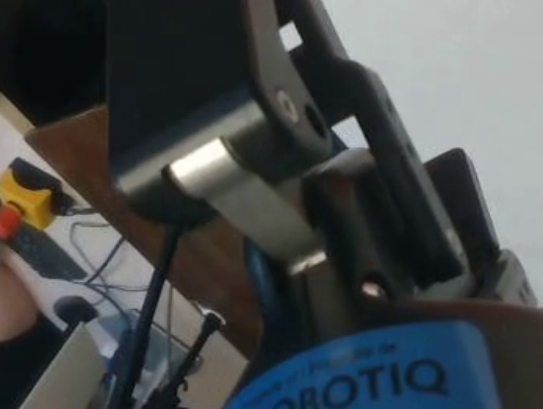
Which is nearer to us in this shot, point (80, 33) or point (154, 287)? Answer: point (154, 287)
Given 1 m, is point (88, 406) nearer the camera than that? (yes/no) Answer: no
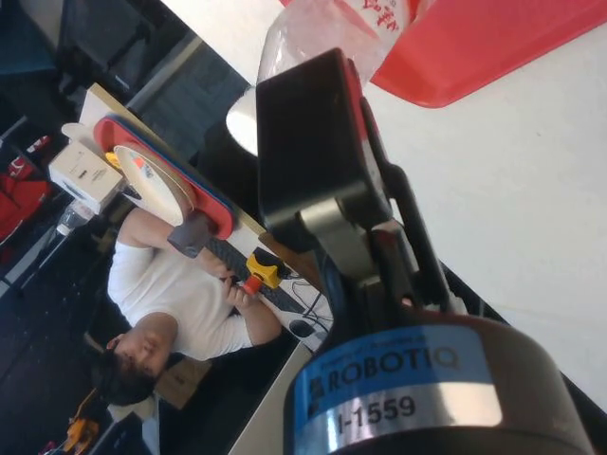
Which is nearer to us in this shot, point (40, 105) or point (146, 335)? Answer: point (146, 335)
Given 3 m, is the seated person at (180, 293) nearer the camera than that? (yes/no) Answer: yes
